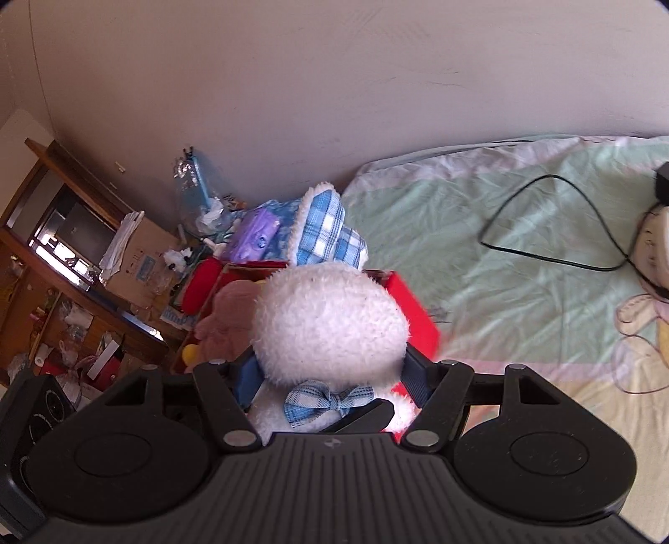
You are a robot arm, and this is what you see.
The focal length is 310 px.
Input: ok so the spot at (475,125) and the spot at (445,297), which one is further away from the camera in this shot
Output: spot at (475,125)
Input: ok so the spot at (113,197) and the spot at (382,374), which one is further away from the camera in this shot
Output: spot at (113,197)
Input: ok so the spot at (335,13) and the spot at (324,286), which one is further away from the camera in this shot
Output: spot at (335,13)
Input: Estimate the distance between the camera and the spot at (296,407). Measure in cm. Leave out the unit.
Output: 12.3
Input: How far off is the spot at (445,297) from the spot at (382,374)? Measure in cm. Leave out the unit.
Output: 26.0
